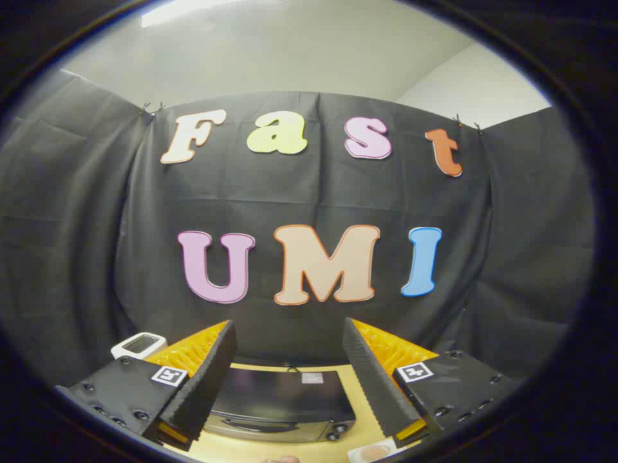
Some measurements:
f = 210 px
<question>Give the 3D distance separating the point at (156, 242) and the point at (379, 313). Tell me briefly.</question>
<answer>Just about 35.1 inches.</answer>
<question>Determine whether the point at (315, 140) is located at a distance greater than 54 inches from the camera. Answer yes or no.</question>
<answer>No.</answer>
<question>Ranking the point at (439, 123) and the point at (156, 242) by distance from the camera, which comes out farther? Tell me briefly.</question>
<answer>It's the point at (439, 123).</answer>
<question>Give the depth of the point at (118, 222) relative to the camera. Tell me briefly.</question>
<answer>24.7 inches, roughly.</answer>
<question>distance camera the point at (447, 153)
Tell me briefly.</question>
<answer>The point at (447, 153) sits about 29.5 inches away.</answer>
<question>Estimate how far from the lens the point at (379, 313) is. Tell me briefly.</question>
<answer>I'd estimate 27.3 inches.</answer>
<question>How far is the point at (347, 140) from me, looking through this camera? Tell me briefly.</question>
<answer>It's 28.2 inches away.</answer>
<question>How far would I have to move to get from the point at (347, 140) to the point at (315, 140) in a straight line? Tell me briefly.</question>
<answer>About 4.8 inches, straight-line.</answer>
